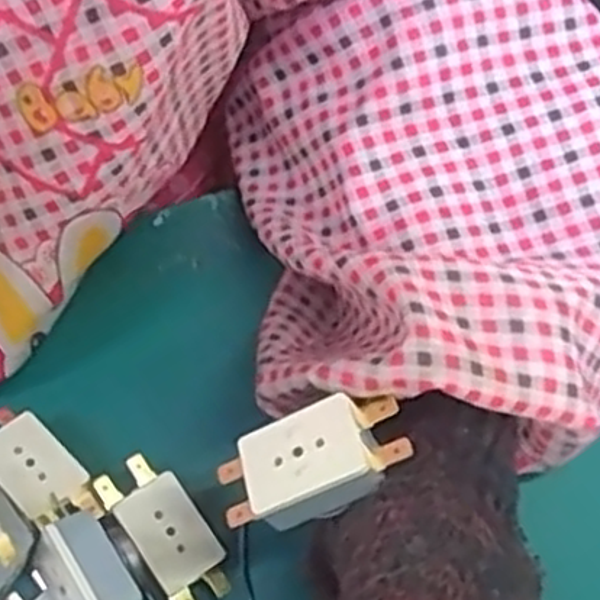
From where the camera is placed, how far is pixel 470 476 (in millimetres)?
286

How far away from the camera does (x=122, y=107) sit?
0.922 ft

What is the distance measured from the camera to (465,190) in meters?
0.34

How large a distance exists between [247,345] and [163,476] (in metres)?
0.07

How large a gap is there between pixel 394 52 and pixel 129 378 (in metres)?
0.16

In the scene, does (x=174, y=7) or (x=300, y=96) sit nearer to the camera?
(x=174, y=7)

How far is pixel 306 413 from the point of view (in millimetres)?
286

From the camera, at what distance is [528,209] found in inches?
13.43

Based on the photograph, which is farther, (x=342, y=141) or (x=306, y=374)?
(x=342, y=141)

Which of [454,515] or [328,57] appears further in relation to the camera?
[328,57]

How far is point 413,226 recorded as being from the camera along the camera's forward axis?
33.6 cm

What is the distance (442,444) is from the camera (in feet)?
0.96

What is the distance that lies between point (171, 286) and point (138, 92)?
119 millimetres

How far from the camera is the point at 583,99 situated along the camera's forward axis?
0.34 m

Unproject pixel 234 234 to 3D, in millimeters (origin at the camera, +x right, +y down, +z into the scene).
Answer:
(-27, -27, 393)

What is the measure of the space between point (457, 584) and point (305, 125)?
0.18 m

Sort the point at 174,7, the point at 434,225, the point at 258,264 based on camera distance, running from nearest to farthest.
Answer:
1. the point at 174,7
2. the point at 434,225
3. the point at 258,264

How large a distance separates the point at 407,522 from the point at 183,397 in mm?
126

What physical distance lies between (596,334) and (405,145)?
96 mm

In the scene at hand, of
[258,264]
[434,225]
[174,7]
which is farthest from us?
[258,264]

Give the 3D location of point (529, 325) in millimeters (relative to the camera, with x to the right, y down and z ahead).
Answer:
(69, 8, 291)

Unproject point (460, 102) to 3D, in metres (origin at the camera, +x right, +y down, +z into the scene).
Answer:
(0.057, -0.071, 0.347)

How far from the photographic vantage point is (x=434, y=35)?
33.9 centimetres
